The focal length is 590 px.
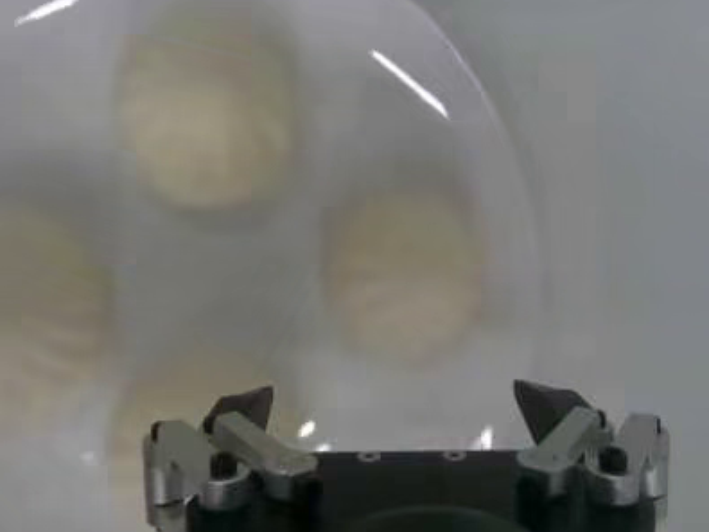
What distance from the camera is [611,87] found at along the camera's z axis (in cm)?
34.2

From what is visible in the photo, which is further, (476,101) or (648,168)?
(648,168)

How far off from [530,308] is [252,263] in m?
0.14

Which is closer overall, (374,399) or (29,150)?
(29,150)

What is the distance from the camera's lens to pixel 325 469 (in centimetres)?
15.6

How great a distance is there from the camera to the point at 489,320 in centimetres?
29.4

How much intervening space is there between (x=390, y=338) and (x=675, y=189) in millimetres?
209

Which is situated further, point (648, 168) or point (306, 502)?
point (648, 168)

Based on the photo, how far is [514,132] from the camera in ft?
1.05

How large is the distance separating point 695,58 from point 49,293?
1.268ft

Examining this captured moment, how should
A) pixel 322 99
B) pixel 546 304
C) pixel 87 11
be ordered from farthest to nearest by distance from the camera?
pixel 546 304
pixel 322 99
pixel 87 11

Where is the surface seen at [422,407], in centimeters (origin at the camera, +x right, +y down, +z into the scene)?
(3.3, 6.9, 28.9)

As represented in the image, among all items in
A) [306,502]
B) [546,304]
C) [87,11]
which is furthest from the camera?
[546,304]

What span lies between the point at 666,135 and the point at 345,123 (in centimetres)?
20.8

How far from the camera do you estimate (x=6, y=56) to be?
0.24m

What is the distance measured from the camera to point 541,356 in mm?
303

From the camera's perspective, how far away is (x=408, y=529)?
0.13 meters

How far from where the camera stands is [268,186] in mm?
275

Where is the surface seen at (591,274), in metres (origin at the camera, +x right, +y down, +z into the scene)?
(0.136, 0.005, 0.336)

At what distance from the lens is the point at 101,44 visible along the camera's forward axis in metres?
0.25

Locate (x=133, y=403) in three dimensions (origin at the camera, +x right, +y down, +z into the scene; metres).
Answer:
(-0.094, 0.059, 0.256)

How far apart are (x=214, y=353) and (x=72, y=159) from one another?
10.2 cm

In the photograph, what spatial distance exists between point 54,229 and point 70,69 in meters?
0.07
